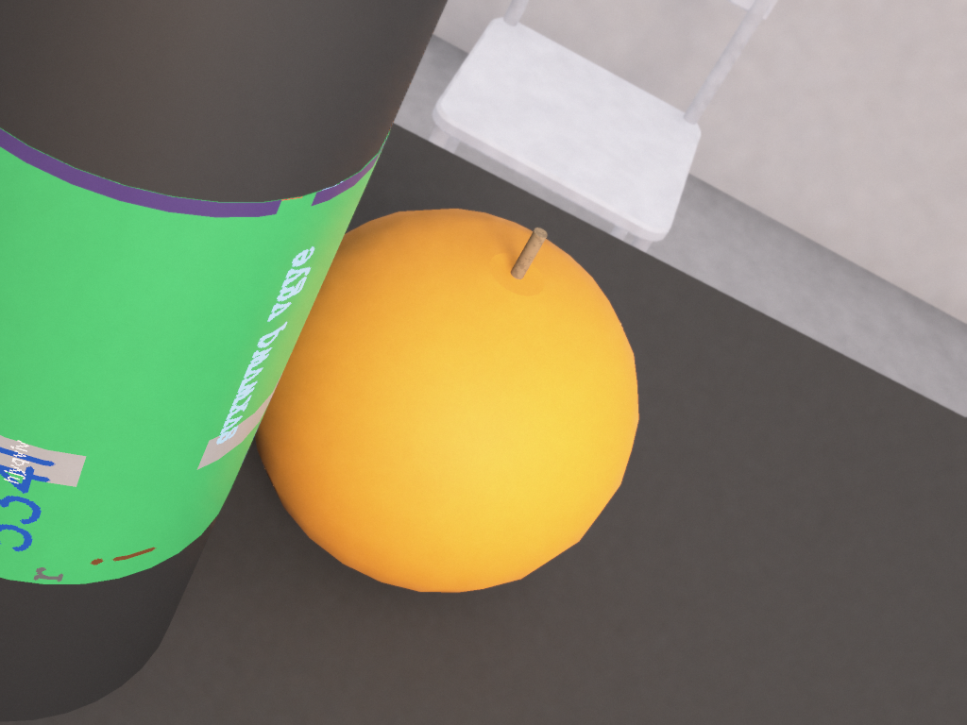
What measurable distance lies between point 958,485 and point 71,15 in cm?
30.0

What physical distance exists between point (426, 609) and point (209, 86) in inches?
6.09

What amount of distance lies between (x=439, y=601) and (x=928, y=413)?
0.181m

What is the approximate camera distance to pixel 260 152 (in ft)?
0.484

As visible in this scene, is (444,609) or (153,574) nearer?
(153,574)

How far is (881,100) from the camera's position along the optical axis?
311.4 cm

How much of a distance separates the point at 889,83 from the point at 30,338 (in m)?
3.141

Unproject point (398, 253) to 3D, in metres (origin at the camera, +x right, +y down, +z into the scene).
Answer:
(-0.015, -0.019, 0.241)

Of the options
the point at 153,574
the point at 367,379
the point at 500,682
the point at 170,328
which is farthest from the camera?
the point at 500,682

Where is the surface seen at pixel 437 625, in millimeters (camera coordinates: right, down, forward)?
(-9, 52, 270)

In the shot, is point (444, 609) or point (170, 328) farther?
point (444, 609)

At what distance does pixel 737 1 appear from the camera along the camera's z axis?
94.43 inches

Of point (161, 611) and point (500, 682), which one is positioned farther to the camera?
point (500, 682)

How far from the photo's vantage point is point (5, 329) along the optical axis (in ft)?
0.532

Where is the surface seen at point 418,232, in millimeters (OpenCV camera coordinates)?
(-12, -23, 246)

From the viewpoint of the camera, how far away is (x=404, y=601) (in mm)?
271

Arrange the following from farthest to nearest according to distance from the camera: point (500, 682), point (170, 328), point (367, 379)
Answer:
point (500, 682) > point (367, 379) > point (170, 328)

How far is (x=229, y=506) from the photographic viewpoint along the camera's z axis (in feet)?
0.886

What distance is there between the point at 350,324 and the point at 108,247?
0.084 meters

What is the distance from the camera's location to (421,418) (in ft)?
0.747

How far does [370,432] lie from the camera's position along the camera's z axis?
0.230 meters

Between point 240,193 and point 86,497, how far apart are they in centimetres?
5.6

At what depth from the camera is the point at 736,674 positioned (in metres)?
0.293
